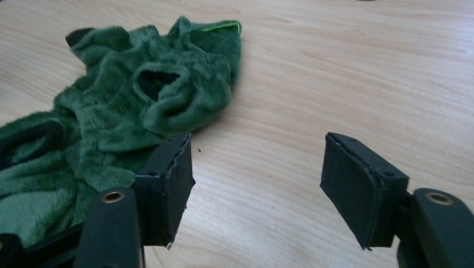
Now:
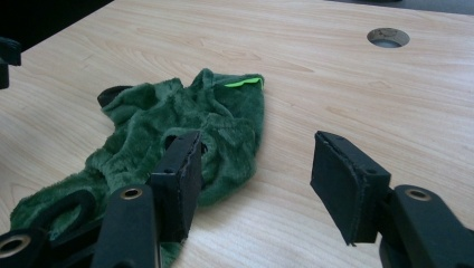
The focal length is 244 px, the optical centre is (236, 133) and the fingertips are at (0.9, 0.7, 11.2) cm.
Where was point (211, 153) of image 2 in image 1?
[184, 79]
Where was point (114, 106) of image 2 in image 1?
[84, 46]
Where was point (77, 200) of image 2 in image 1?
[43, 130]
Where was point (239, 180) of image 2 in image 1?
[214, 107]
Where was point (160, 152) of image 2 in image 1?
[133, 87]
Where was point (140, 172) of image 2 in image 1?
[112, 105]
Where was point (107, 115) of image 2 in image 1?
[77, 55]
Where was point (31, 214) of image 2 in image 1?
out of view
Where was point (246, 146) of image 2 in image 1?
[221, 75]
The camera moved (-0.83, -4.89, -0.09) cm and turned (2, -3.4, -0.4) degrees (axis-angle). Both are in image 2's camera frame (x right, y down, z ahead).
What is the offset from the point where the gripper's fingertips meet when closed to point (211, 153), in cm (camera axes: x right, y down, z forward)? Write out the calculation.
Match in image 1: (184, 79)
Lens distortion: small
With the camera's turn undone = (184, 79) rotated by (-2, 3.4, 0.4) degrees = (200, 88)
Shift in y = 88 − 153 = -65 px
Pixels from centre = 88 − 133 = -45 px
Depth = (focal length × move down − pixels from centre × move ahead) / shift = (244 × (-4.89) − (-45) × (-0.09)) / (-65) = (-1193.16 − 4.05) / (-65) = -1197.21 / (-65) = 18.4 cm
Right of the camera = (x − centre x) × depth / focal length = (211 − 236) × 18.4 / 244 = -1.9 cm
Down from the camera = (y − centre y) × depth / focal length = (153 − 133) × 18.4 / 244 = 1.5 cm
From the fingertips = (right, down, depth) − fingertips = (-1.9, 1.5, 18.4) − (0.9, 0.7, 11.2) = (-2.8, 0.8, 7.2) cm
Between the fingers? no
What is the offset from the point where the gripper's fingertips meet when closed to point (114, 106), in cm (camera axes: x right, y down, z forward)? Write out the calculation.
Match in image 1: (84, 46)
Lens distortion: small
With the camera's turn undone = (84, 46) rotated by (-2, 3.4, 0.4) degrees = (106, 57)
Shift in y = 57 − 106 = -49 px
Pixels from centre = 57 − 133 = -76 px
Depth = (focal length × move down − pixels from centre × move ahead) / shift = (244 × (-4.89) − (-76) × (-0.09)) / (-49) = (-1193.16 − 6.84) / (-49) = -1200 / (-49) = 24.5 cm
Right of the camera = (x − centre x) × depth / focal length = (114 − 236) × 24.5 / 244 = -12.2 cm
Down from the camera = (y − centre y) × depth / focal length = (106 − 133) × 24.5 / 244 = -2.7 cm
From the fingertips = (right, down, depth) − fingertips = (-12.2, -2.7, 24.5) − (0.9, 0.7, 11.2) = (-13.1, -3.4, 13.3) cm
Between the fingers? no
